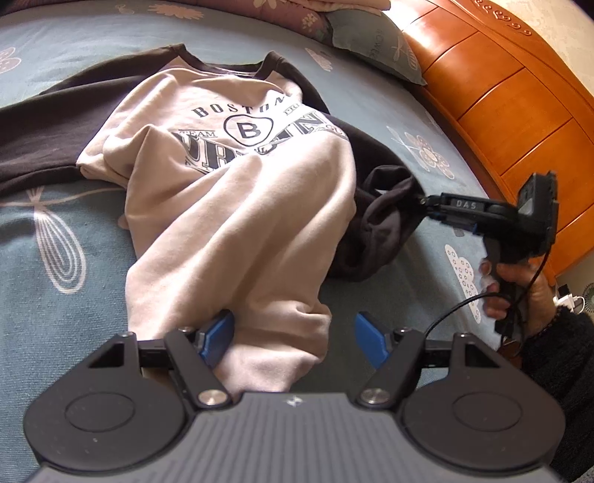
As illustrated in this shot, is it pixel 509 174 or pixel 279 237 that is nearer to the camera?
pixel 279 237

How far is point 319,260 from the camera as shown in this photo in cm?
15.6

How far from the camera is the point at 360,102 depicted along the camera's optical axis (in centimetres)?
54.0

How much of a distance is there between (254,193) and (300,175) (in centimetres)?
3.1

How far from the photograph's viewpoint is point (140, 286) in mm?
136

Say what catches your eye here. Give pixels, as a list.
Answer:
- bed (55, 189)
- sweatshirt (237, 208)

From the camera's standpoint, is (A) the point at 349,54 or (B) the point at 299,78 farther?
(A) the point at 349,54

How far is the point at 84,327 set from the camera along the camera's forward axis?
13.1cm

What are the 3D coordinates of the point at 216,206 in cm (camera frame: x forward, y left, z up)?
(15.3, 4.5, 2.6)

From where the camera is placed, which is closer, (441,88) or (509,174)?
(509,174)

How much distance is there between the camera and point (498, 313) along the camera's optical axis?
234 millimetres

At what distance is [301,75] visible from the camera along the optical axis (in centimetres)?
35.0

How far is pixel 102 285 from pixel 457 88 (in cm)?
115.2

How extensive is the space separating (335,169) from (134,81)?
0.274 metres

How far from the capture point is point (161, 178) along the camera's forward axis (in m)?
0.171

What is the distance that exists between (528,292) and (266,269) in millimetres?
274

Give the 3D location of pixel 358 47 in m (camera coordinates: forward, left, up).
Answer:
(0.698, -0.207, 0.656)

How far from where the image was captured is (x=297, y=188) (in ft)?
0.526
